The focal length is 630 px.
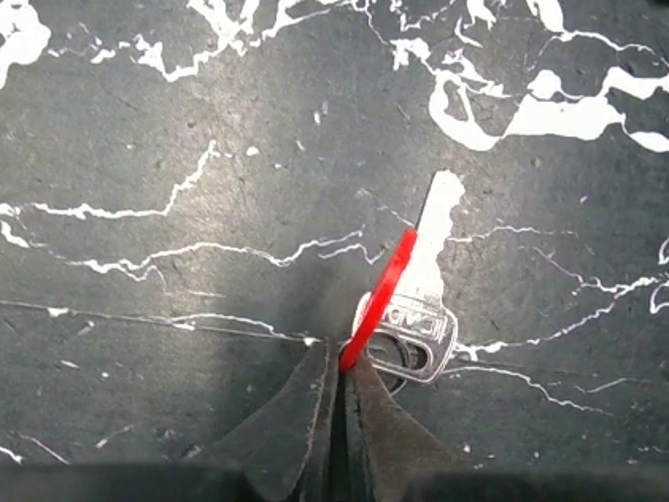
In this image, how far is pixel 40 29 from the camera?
148 millimetres

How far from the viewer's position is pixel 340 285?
15.2 centimetres

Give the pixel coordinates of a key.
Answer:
[407, 294]

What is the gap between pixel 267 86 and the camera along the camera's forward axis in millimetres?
153

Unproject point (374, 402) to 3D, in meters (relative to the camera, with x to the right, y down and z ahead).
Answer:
(0.007, 0.026, 0.105)

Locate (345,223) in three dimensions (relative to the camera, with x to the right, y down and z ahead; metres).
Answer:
(0.003, -0.007, 0.153)

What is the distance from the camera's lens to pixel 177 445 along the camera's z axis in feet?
0.478

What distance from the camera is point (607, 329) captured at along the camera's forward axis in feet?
0.521

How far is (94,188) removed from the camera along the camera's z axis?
0.147m

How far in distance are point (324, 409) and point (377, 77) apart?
0.088 m

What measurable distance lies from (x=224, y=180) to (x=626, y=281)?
106 mm

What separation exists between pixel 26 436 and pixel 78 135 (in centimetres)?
7.1

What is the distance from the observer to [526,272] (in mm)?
157

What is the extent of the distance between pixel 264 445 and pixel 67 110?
10.1 centimetres

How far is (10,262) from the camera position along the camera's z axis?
14.4 centimetres
